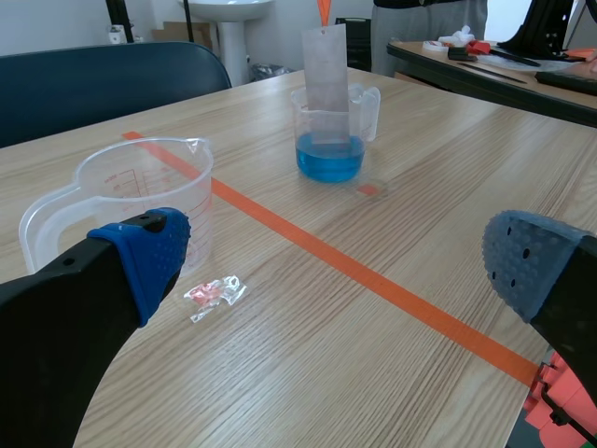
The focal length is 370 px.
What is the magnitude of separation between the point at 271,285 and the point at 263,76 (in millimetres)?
2334

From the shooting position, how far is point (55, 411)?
0.222 ft

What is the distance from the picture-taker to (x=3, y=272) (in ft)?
0.941

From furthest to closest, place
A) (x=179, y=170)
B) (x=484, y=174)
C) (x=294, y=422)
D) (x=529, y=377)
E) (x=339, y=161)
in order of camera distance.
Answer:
(x=484, y=174) → (x=339, y=161) → (x=179, y=170) → (x=529, y=377) → (x=294, y=422)

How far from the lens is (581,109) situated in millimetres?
597

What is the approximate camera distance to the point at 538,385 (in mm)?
220

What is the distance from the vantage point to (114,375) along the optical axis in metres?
0.220

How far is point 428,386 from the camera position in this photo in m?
0.221

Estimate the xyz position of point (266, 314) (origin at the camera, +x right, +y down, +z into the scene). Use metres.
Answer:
(-0.025, 0.060, 0.263)

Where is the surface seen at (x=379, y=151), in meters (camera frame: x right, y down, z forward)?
(0.103, -0.104, 0.485)

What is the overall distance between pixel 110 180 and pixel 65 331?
0.238 metres

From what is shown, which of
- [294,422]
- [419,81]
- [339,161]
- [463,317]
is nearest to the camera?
[294,422]

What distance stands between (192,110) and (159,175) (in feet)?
1.086

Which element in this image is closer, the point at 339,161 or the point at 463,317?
the point at 463,317

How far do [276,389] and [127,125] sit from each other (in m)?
0.463

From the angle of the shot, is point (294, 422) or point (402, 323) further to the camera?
point (402, 323)

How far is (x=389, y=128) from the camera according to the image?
553mm

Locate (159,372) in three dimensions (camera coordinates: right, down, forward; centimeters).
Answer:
(-8.7, 8.7, 22.3)

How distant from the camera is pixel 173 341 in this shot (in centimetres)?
24.1

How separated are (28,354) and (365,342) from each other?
0.695 ft

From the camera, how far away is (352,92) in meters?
0.423

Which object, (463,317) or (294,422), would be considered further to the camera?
(463,317)

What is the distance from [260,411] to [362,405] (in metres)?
0.058
